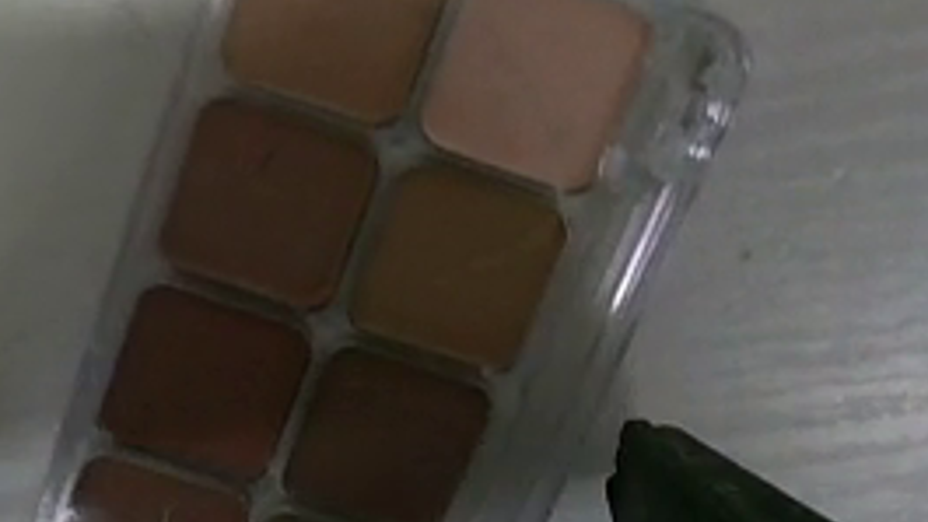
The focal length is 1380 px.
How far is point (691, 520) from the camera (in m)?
0.122
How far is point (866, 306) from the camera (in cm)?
14.8
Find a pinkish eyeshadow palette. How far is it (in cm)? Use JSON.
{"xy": [327, 436], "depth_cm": 15.1}
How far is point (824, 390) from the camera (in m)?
0.152
